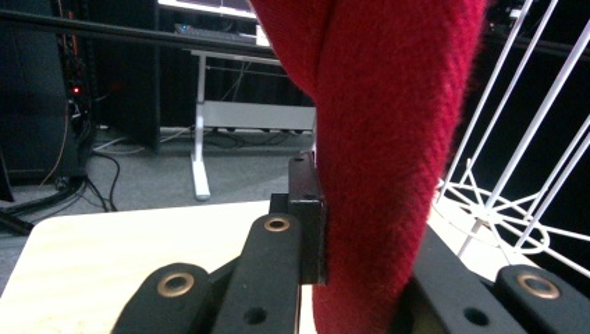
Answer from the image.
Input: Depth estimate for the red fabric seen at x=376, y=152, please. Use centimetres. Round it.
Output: 6 cm
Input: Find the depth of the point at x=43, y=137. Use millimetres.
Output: 1234 mm
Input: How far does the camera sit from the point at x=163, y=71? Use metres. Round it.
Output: 1.80 m
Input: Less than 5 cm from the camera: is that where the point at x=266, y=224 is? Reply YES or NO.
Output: NO
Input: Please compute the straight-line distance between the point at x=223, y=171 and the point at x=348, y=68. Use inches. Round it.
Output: 68 in
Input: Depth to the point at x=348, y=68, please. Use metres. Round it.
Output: 0.06 m
